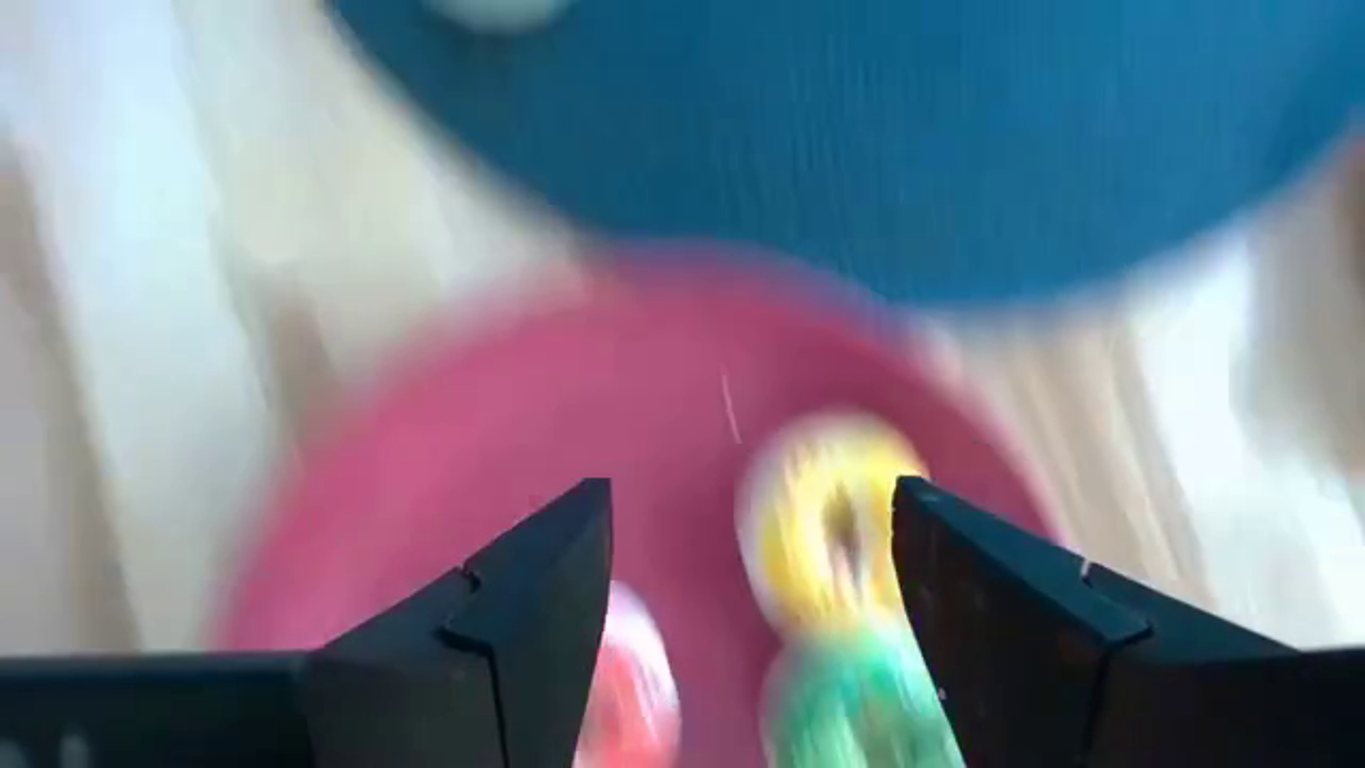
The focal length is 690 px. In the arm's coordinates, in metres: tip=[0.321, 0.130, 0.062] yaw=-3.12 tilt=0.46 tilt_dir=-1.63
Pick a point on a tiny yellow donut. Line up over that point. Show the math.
Tiny yellow donut: pixel (830, 523)
Where the gripper would land: (719, 487)
Gap right in the picture: about 0.024 m
Gap up in the picture: about -0.008 m
Picture right, in the arm's axes = (cos(yaw), sin(yaw)) = (cos(-3.12), sin(-3.12)) = (-1.000, -0.022)
Picture up, in the arm's axes = (-sin(yaw), cos(yaw)) = (0.022, -1.000)
Move = gap right * picture right + gap up * picture up = 0.024 * (-1.000, -0.022) + (-0.008) * (0.022, -1.000) = (-0.024, 0.007) m
New position = tip + move = (0.321, 0.130) + (-0.024, 0.007) = (0.297, 0.137) m
Length of the move = sqrt((-0.024)^2 + 0.007^2) = 0.025 m
Already lined up (within 0.02 m)? 0.025 >= 0.02, so no
